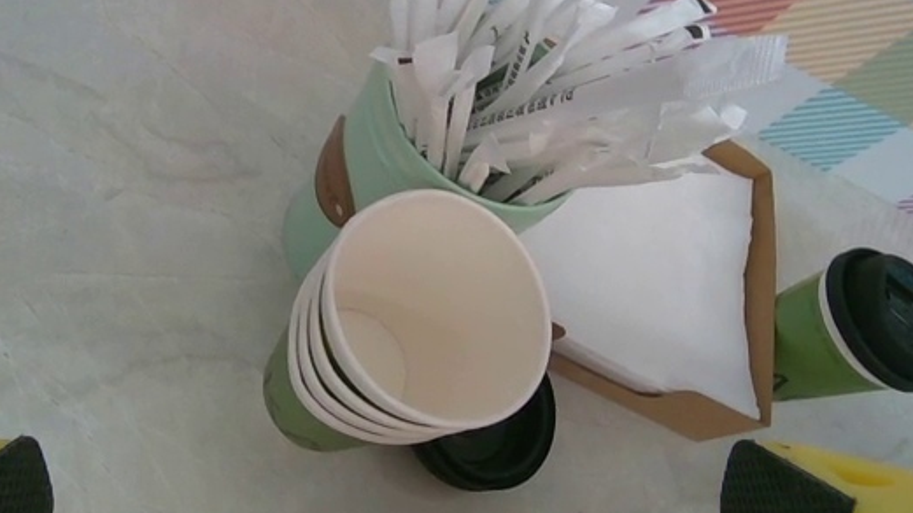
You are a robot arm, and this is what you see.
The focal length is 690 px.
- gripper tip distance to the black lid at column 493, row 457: 302 mm.
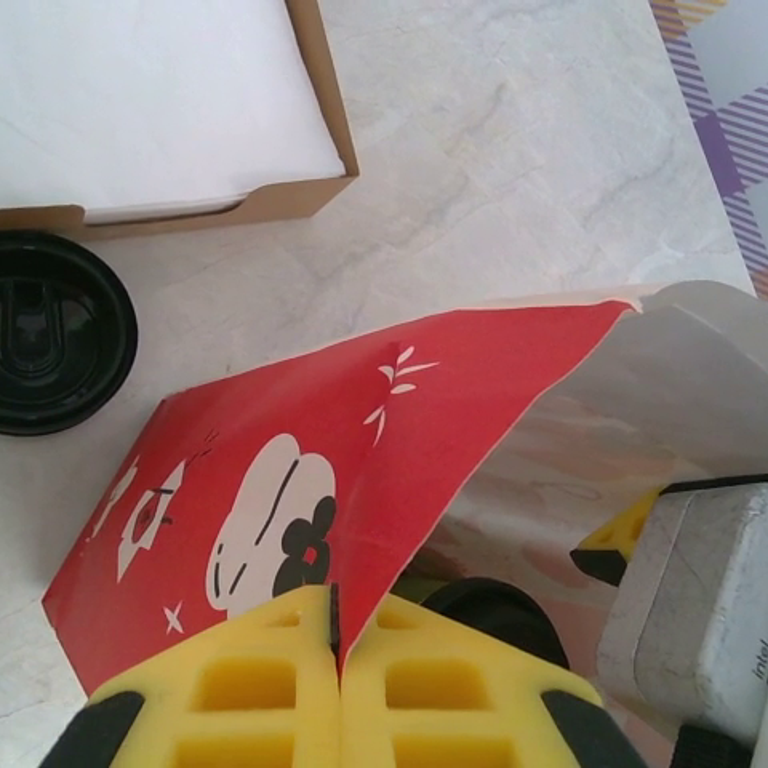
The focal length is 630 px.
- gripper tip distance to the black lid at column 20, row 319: 247 mm.
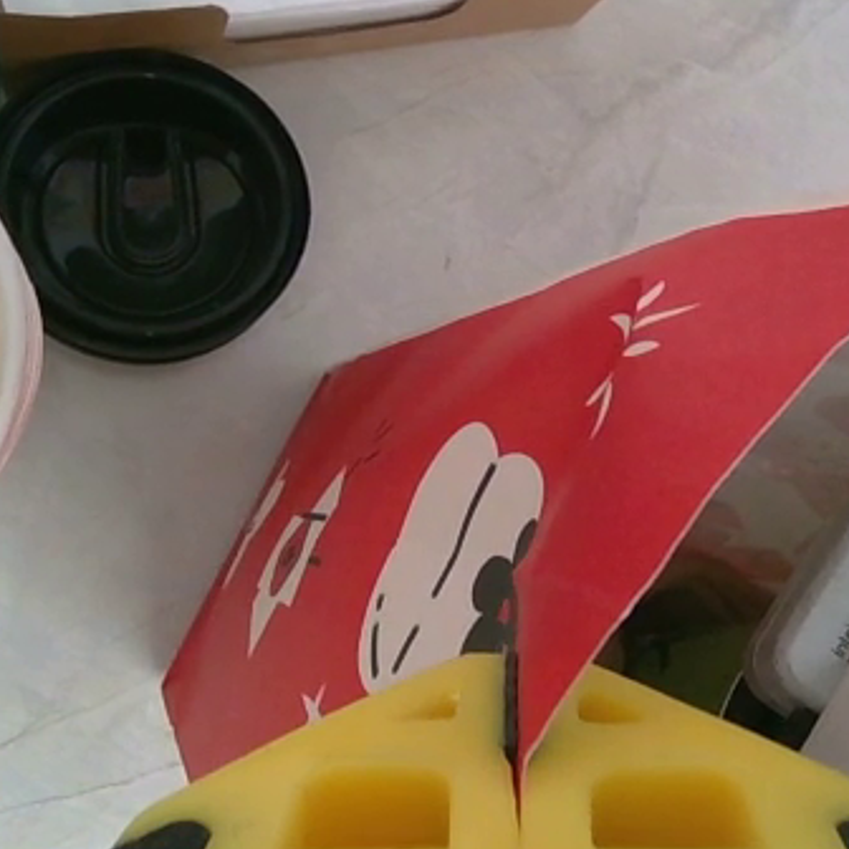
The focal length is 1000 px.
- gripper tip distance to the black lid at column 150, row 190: 244 mm.
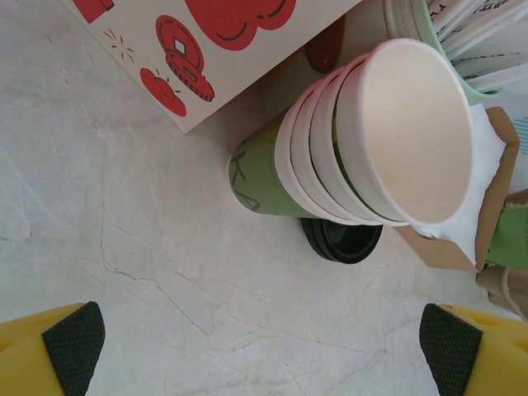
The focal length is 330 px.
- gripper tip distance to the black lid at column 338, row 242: 216 mm.
